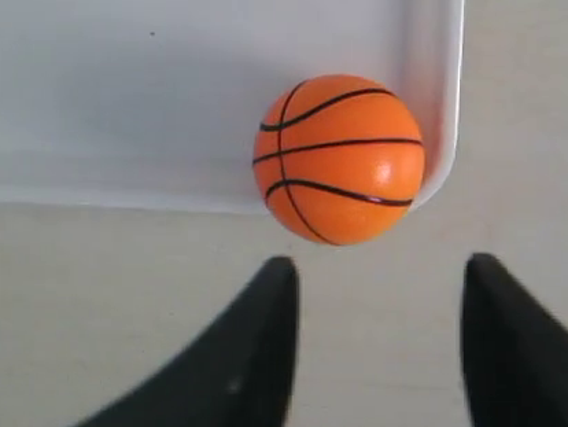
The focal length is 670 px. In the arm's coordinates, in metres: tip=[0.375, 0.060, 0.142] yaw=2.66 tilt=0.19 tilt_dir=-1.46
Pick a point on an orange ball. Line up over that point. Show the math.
Orange ball: pixel (338, 143)
Where the gripper would land: (410, 160)
Gap right in the image ≈ -0.022 m
Gap up in the image ≈ 0.006 m
Image right, in the arm's axes = (cos(yaw), sin(yaw)) = (cos(2.66), sin(2.66)) = (-0.886, 0.463)
Image up, in the arm's axes = (-sin(yaw), cos(yaw)) = (-0.463, -0.886)
Move = gap right × image right + gap up × image up = -0.022 × (-0.886, 0.463) + 0.006 × (-0.463, -0.886) = (0.017, -0.016) m
New position = tip + move = (0.375, 0.060) + (0.017, -0.016) = (0.392, 0.044) m
Distance to move = √(0.017² + (-0.016)²) = 0.023 m
Lined up to begin with (within 0.02 m)? 0.023 ≥ 0.02, so no
